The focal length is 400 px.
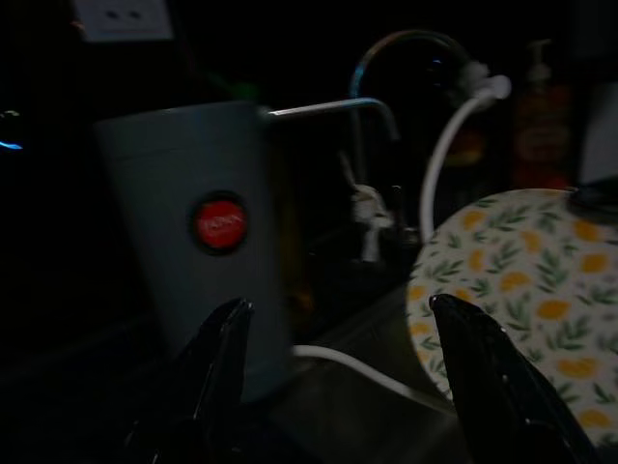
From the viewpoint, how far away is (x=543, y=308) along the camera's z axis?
0.288 metres

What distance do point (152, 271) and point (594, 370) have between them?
31.9 centimetres

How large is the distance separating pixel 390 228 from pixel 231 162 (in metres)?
0.281

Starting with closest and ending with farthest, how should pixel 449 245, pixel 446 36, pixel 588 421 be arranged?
pixel 588 421 → pixel 449 245 → pixel 446 36

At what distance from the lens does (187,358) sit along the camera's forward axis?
0.256 feet

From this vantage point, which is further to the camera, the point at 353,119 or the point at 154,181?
the point at 353,119

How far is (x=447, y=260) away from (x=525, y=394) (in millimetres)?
293

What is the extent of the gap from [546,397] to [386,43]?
47.9 cm

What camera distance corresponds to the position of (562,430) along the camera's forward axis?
0.060 m

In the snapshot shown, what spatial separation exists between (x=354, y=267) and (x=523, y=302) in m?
0.258

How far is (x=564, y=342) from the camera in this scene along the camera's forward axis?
0.895 ft

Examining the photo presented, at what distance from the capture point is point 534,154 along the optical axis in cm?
64.2

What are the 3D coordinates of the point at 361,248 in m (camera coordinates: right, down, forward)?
(0.069, 0.023, 0.538)

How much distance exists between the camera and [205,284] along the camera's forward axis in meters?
0.297

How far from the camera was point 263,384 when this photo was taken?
0.334 m

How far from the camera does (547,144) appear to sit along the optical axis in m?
0.633

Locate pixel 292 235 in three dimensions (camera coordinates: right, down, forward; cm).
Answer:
(-2.0, 0.3, 41.9)

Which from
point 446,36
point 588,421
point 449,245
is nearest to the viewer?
point 588,421

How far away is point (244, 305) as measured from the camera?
10.0cm

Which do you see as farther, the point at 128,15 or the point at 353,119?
the point at 353,119

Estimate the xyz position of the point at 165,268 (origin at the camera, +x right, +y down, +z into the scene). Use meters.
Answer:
(-0.109, 0.027, 0.294)

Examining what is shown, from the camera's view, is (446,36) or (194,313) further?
(446,36)

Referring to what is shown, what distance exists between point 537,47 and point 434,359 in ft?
1.789
